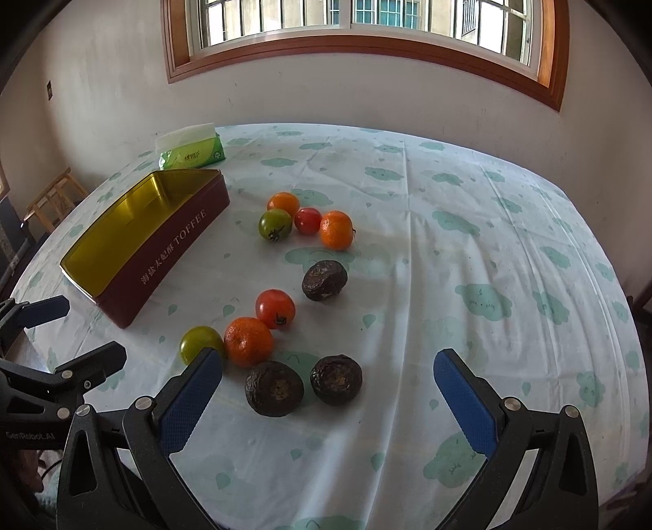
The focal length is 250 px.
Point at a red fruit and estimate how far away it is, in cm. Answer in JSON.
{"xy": [309, 217], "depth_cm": 26.4}
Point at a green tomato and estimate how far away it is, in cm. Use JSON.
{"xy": [275, 225], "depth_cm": 25.1}
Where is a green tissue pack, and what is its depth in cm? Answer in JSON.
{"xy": [195, 146], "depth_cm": 39.2}
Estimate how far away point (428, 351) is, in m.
0.187
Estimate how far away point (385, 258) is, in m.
0.255
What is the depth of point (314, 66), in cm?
61.3
